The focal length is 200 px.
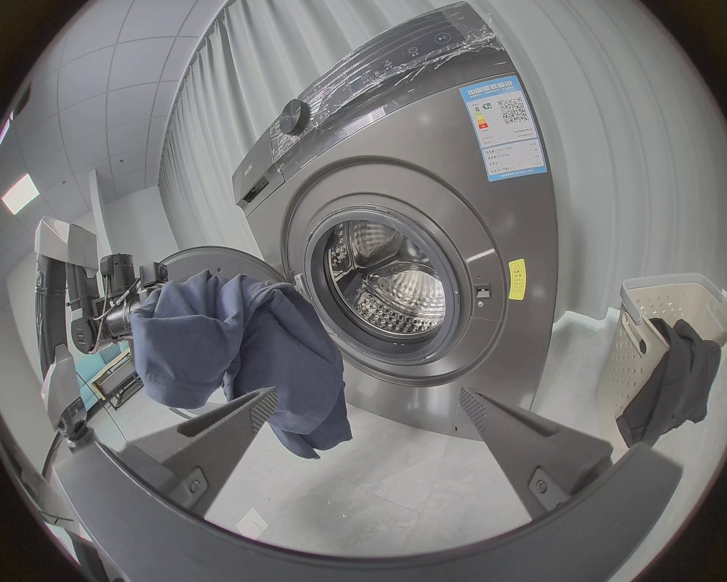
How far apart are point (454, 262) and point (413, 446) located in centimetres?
53.9

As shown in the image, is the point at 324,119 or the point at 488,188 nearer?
the point at 488,188

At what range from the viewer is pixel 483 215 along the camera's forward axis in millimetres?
199

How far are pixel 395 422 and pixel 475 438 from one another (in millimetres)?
254

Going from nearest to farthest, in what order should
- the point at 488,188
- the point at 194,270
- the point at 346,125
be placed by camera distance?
1. the point at 488,188
2. the point at 346,125
3. the point at 194,270

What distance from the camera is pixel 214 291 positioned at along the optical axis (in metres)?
0.20

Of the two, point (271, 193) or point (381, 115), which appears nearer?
point (381, 115)

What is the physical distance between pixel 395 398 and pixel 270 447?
0.55 metres

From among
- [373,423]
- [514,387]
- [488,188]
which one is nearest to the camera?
[488,188]

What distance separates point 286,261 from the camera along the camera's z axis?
1.476 ft

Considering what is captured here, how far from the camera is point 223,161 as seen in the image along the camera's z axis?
1122mm

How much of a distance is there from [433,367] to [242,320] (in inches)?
13.43

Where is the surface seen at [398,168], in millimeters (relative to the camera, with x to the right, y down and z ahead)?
(44, -155, 224)

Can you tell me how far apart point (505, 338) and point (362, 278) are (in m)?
0.55

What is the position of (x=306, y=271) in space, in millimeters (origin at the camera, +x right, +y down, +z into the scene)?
(-127, -40, 425)

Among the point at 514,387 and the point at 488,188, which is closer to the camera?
the point at 488,188

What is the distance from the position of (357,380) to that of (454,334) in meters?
0.35

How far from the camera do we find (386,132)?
204 mm

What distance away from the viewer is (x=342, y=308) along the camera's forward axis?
0.51 metres

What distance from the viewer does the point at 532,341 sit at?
8.94 inches

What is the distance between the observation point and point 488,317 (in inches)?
10.06

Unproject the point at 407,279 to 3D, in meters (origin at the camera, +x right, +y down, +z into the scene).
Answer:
(0.148, -0.033, 0.647)

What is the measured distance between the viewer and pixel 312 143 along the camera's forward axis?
25.7cm
